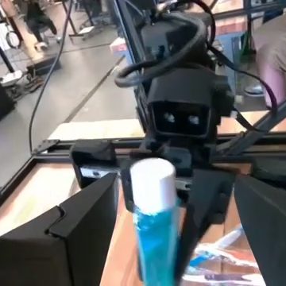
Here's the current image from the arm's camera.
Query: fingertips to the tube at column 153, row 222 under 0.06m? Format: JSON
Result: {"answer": true}
